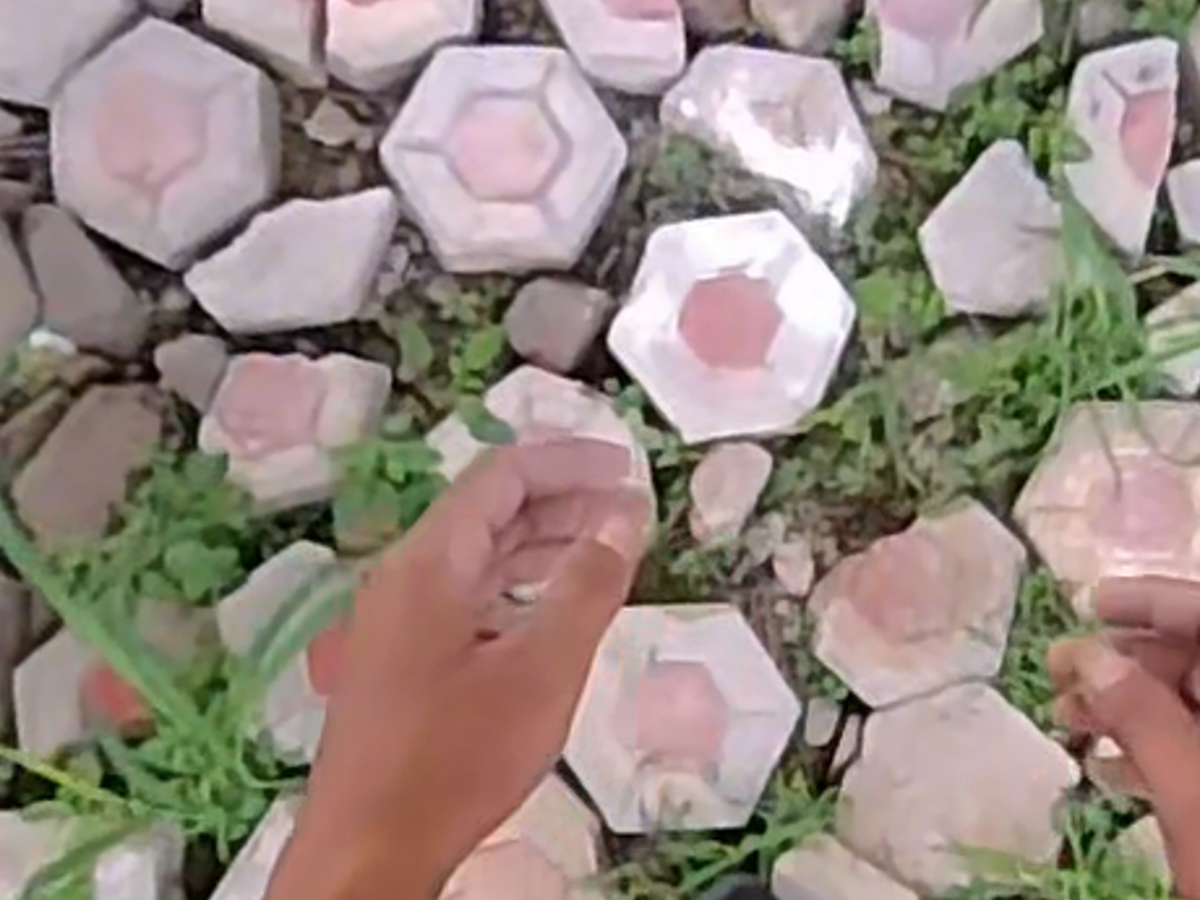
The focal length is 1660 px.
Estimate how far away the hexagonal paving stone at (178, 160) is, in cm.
152.1
